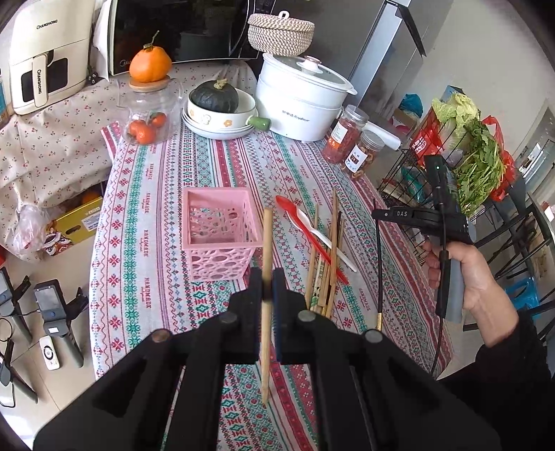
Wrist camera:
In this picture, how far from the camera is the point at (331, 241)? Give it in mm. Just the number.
348
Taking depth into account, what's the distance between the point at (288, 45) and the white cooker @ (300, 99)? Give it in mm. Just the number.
155
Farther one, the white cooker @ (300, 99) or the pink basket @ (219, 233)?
white cooker
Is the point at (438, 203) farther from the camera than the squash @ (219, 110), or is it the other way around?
squash @ (219, 110)
